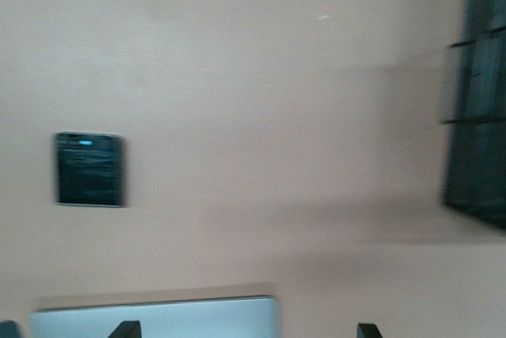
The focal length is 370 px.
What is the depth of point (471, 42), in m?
0.408
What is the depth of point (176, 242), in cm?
44.9
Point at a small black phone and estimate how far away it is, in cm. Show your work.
Pixel: (88, 157)
Opposite edges: (89, 133), (89, 205)
Size in pixels = 205 - 133 = 72 px
True size ≈ 8.4 cm
Distance from the camera = focal length × true size / size in pixels = 370 × 8.4 / 72 = 43.2 cm
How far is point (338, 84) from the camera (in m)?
0.427
